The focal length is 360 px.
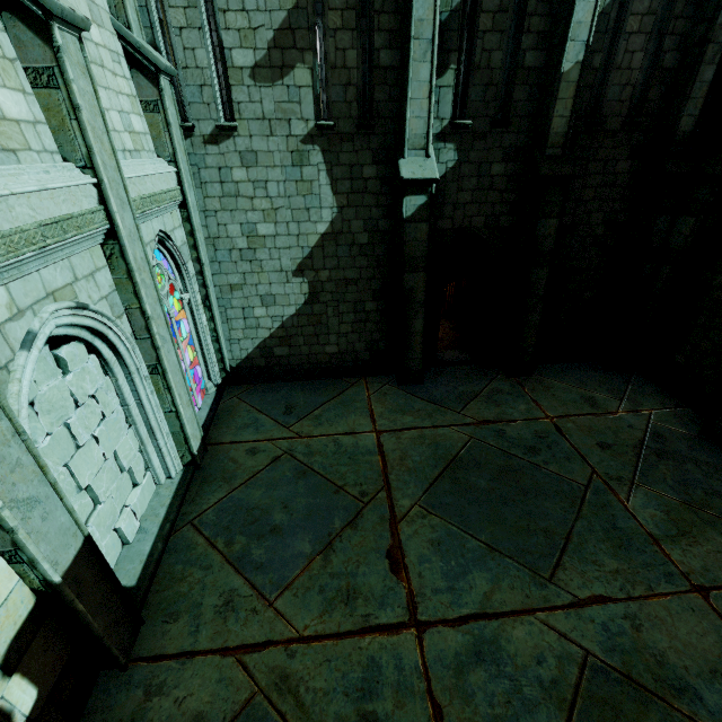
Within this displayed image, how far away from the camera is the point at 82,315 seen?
481 cm

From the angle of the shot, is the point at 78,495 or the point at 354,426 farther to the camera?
the point at 354,426

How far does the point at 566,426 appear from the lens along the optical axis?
8.54 metres

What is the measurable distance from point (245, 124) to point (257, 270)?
10.3 feet

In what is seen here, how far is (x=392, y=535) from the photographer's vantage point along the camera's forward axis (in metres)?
6.20

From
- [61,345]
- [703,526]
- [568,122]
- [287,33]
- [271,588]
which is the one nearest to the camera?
[61,345]

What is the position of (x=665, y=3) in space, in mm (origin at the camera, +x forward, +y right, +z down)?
(7652, 6445, -7569)

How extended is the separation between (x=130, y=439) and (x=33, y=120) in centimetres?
466

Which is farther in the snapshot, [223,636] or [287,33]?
[287,33]

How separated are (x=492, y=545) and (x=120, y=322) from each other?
7.02 meters

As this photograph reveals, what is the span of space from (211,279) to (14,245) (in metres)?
5.72

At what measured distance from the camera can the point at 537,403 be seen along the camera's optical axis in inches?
368

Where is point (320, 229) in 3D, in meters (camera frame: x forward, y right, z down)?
(8.92, -0.99, -3.25)

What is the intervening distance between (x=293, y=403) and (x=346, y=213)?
4.96 meters

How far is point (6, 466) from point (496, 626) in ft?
19.6

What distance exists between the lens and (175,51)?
23.3 feet

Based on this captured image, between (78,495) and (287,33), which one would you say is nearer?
(78,495)

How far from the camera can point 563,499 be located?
679 centimetres

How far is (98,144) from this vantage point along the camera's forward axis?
477 cm

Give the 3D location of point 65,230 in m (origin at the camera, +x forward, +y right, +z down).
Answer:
(4.22, -3.45, -1.52)

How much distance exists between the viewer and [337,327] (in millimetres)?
10078

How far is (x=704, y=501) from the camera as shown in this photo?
22.0 ft

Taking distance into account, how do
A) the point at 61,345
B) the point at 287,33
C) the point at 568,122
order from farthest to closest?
the point at 568,122 > the point at 287,33 > the point at 61,345
